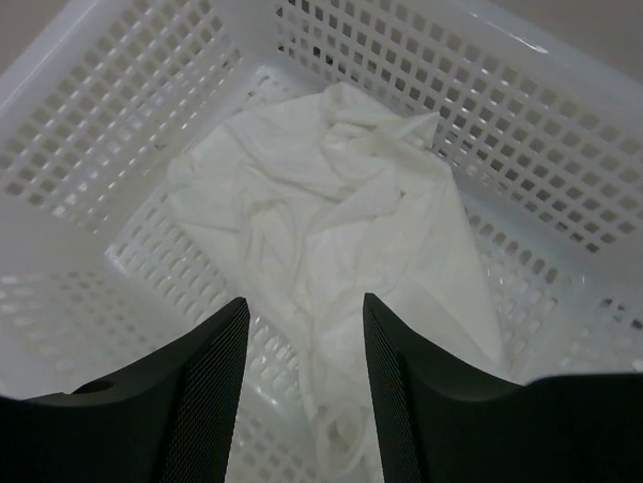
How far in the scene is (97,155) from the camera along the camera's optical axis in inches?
10.03

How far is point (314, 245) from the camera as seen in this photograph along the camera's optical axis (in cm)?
26.4

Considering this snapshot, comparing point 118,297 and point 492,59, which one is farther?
point 118,297

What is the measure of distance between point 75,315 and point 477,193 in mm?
247

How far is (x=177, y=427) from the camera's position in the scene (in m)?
0.077

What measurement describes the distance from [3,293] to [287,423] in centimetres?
16.7

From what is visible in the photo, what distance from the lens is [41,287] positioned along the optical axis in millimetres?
223

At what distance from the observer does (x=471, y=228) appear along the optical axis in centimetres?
27.2

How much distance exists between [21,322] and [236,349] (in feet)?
0.434

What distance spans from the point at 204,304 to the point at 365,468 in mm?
141

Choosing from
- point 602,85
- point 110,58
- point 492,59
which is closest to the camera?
point 602,85

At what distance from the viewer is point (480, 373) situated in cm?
8.1

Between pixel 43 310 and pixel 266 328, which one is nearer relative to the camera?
pixel 43 310

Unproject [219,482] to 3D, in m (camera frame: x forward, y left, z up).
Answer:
(0.105, 0.026, -0.062)

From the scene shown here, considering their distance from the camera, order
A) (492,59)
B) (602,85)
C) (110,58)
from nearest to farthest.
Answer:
(602,85) → (492,59) → (110,58)

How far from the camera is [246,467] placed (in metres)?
0.202

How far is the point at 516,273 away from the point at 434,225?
0.203ft

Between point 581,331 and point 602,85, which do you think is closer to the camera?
point 602,85

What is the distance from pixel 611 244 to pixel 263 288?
20.2 cm

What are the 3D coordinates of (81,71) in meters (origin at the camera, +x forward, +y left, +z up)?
(0.222, 0.127, 0.090)

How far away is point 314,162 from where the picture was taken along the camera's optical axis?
0.278m

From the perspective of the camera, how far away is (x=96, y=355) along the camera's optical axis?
20.6cm

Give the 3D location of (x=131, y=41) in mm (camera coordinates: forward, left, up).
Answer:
(232, 105, 110)
